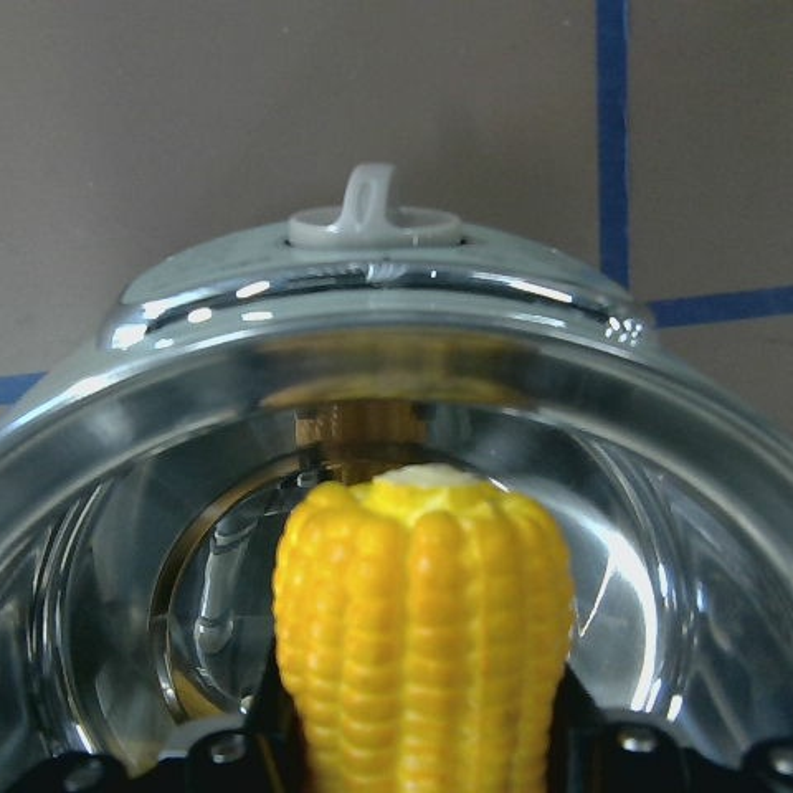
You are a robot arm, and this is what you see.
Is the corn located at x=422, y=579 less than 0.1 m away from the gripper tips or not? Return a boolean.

True

